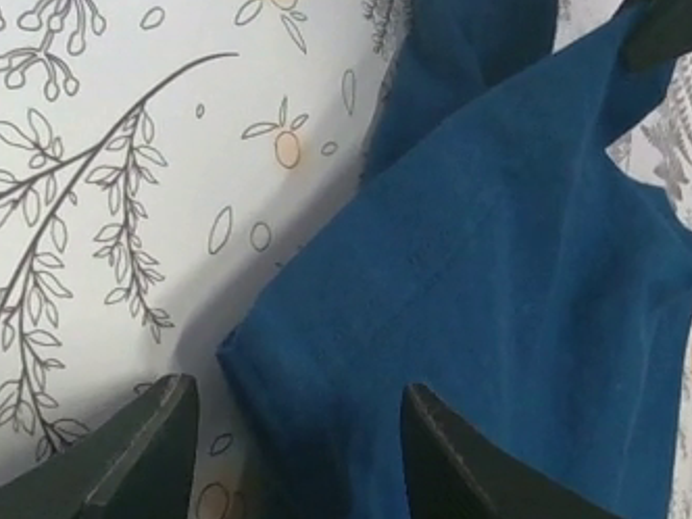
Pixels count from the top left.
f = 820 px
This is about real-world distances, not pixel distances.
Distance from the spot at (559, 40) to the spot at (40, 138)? 0.220 m.
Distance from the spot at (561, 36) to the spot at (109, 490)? 0.263 m.
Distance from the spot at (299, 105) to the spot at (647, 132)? 0.229 m.
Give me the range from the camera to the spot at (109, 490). 0.090 m.
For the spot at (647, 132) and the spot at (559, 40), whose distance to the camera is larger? The spot at (647, 132).
